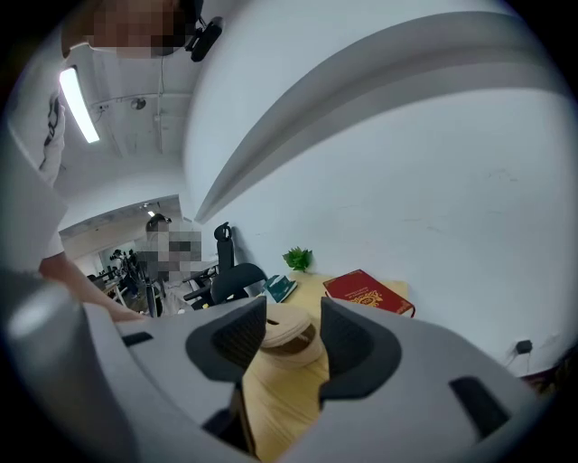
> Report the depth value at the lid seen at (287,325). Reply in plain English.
26.2 cm or so.
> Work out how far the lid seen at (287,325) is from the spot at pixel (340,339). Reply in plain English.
They're about 23.2 cm apart.
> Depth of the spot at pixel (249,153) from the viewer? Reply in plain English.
Close to 75.5 cm.
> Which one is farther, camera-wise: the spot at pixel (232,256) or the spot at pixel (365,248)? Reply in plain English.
The spot at pixel (232,256) is deeper.
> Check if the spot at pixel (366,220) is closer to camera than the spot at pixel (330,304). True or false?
False
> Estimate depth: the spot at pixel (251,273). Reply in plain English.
It's about 111.4 cm away.
